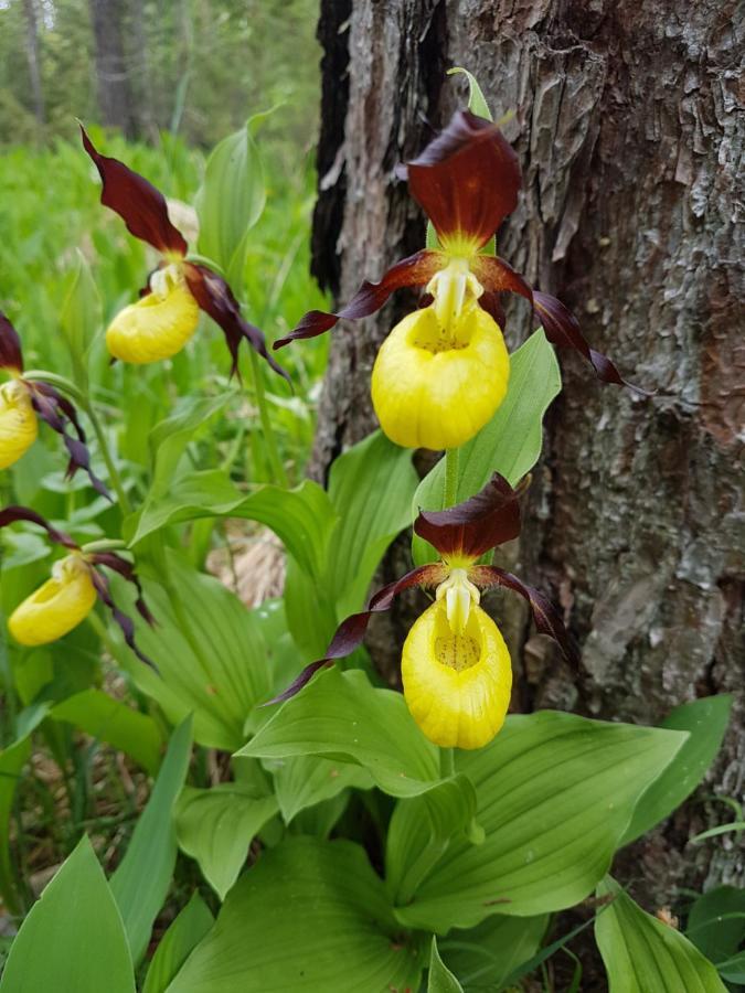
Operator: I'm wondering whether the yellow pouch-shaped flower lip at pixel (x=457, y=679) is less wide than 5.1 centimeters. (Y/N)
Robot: Y
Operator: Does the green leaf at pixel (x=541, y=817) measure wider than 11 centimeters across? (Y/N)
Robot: N
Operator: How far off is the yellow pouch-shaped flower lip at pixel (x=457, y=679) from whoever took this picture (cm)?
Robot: 23.1
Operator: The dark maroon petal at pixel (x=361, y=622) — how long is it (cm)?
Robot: 5.5
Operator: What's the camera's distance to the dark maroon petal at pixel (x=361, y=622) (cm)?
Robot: 25.1
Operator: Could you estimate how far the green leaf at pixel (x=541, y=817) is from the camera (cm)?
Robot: 28.2
